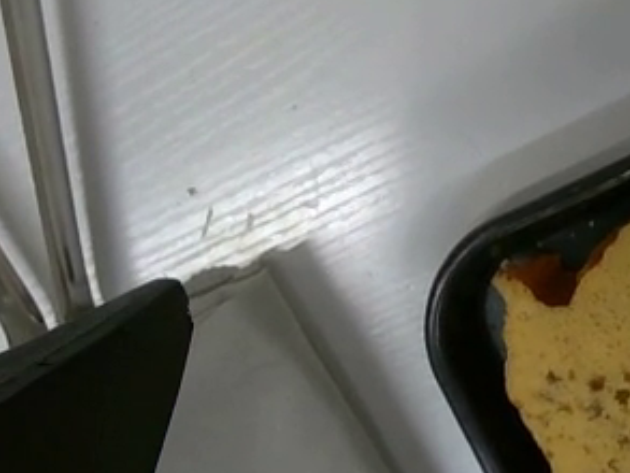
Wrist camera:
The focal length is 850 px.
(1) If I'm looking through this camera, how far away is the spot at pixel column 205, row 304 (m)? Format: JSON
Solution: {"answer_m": 0.271}
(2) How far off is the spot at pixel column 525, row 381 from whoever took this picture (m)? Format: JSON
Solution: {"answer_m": 0.249}
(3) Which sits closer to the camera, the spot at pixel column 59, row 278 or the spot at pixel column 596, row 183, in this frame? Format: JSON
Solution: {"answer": "spot at pixel column 596, row 183"}
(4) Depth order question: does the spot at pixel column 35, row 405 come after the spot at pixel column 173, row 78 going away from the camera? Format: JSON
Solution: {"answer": false}
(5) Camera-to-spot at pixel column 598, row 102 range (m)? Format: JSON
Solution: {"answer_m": 0.249}
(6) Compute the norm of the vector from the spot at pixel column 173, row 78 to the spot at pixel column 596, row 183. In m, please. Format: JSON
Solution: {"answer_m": 0.139}
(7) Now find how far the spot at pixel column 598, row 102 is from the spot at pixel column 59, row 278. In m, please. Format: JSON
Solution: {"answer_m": 0.189}
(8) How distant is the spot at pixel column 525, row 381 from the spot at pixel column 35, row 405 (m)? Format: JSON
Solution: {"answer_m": 0.174}
